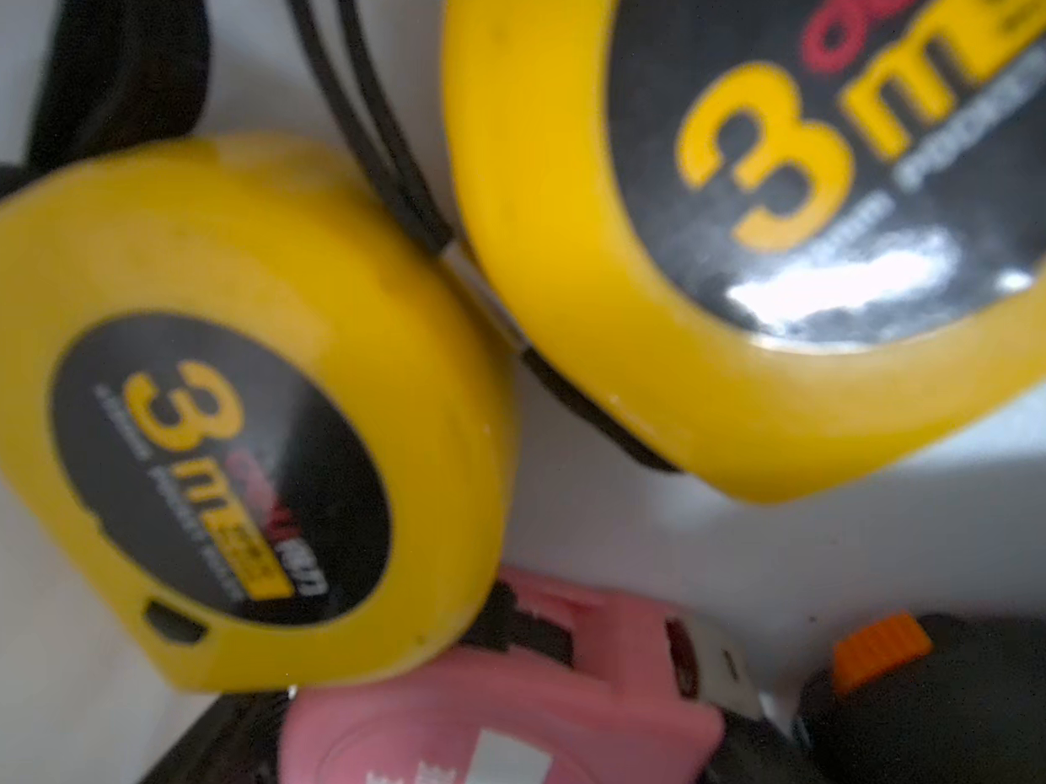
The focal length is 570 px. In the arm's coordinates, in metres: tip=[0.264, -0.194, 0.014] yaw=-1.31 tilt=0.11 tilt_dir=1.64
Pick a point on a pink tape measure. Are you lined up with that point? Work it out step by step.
Pink tape measure: at (471, 764)
Where the gripper would land: (482, 692)
Offset right in the picture ~ 0.001 m
Offset up in the picture ~ 0.014 m (measured in the arm's xy plane; from this camera angle, the point appears below the landing spot)
Picture right, in the arm's axes = (cos(yaw), sin(yaw)) = (cos(-1.31), sin(-1.31)) = (0.258, -0.966)
Picture up, in the arm's axes = (-sin(yaw), cos(yaw)) = (0.966, 0.258)
Move = offset right * picture right + offset up * picture up = 0.001 * (0.258, -0.966) + 0.014 * (0.966, 0.258) = (0.014, 0.003) m
Goal = tip + move = (0.264, -0.194) + (0.014, 0.003) = (0.278, -0.191) m
Length of the move = sqrt(0.014**2 + 0.003**2) = 0.014 m
Lined up (within 0.02 m)? 0.014 < 0.02, so yes
